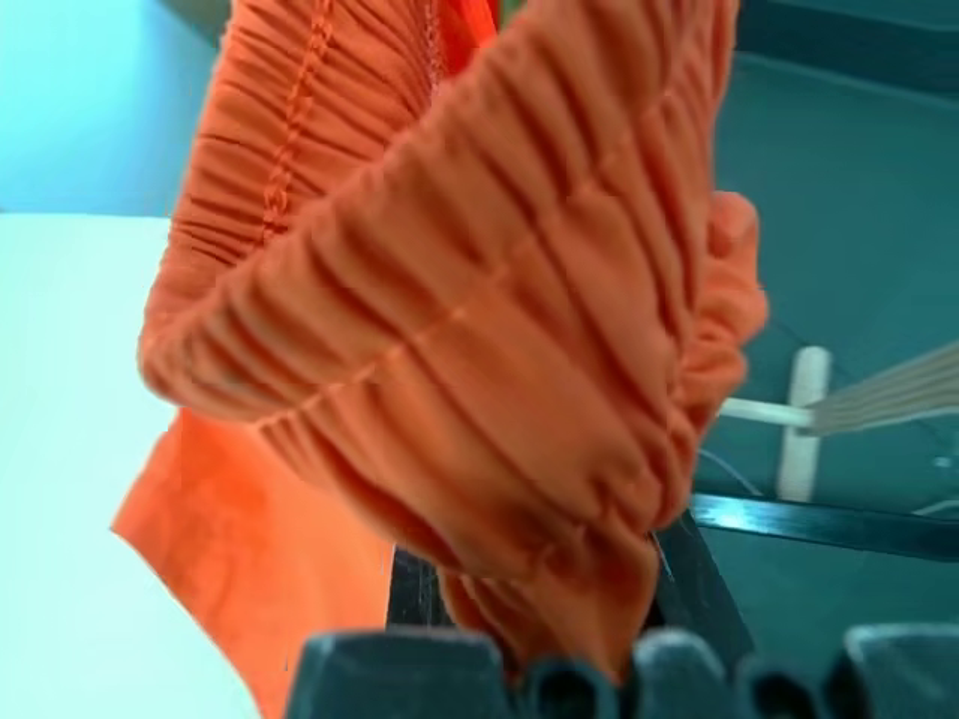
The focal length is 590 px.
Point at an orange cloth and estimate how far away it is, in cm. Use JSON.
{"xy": [457, 315], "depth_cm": 7.3}
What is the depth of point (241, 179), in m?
0.125
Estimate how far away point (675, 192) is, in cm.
7.5
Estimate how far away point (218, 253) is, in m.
0.119
